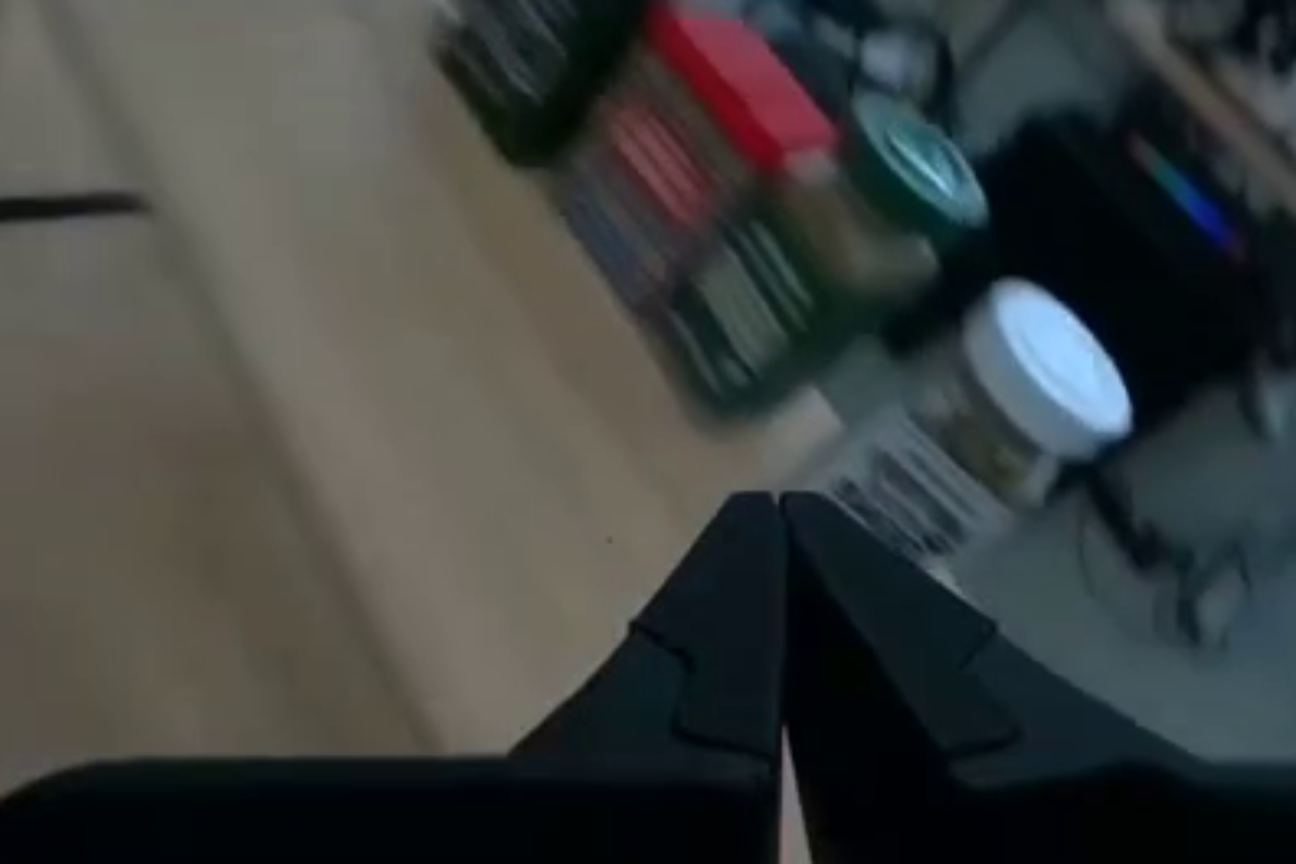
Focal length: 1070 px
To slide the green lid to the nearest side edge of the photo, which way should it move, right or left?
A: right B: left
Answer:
A
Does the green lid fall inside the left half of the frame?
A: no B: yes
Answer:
A
